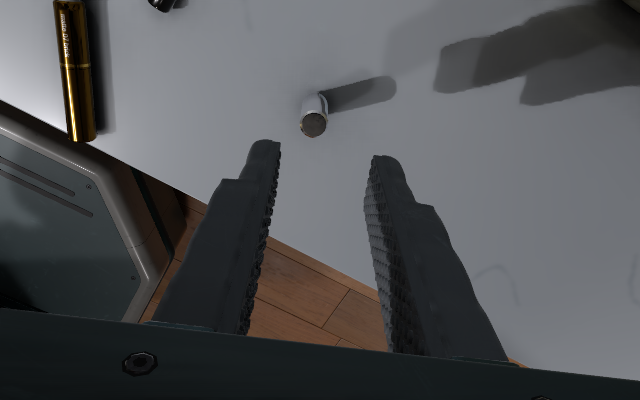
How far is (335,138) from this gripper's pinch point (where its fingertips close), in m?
0.091

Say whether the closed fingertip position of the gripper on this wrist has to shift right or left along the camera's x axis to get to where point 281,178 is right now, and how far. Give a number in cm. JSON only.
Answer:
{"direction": "left", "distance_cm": 2.5}

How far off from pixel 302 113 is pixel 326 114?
0.012 metres

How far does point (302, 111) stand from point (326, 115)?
14 millimetres

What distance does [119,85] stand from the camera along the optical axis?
28.2cm

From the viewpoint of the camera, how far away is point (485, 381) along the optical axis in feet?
0.251

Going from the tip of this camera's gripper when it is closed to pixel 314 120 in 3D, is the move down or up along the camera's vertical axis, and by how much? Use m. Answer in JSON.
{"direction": "up", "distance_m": 0.029}

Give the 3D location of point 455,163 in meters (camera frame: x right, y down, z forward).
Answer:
(0.081, -0.022, 0.301)

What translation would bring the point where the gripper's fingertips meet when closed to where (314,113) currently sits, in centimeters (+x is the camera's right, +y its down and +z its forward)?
(-0.4, -3.2, 4.0)

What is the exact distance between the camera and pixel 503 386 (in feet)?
0.249

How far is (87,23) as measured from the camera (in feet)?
0.881

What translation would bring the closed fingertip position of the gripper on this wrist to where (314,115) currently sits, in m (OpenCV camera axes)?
(-0.004, -0.031, 0.040)

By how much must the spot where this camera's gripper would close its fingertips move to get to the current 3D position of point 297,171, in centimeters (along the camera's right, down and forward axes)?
(-1.5, -0.7, 9.5)

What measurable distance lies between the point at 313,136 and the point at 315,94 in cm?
3.8

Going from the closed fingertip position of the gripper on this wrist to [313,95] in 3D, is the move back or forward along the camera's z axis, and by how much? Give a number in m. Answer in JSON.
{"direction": "forward", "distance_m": 0.069}

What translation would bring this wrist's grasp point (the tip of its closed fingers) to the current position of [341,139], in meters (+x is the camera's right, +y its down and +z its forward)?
(0.011, -0.025, 0.087)

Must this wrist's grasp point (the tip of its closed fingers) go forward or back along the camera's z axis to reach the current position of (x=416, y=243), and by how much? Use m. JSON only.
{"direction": "back", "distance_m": 0.071}

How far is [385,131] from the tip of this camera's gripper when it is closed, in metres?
0.097

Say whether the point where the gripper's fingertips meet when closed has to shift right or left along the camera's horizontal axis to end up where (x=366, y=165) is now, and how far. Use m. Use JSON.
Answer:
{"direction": "right", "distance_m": 0.026}

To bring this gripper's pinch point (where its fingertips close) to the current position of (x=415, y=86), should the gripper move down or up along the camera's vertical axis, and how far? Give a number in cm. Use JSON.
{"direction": "up", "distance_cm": 5.3}
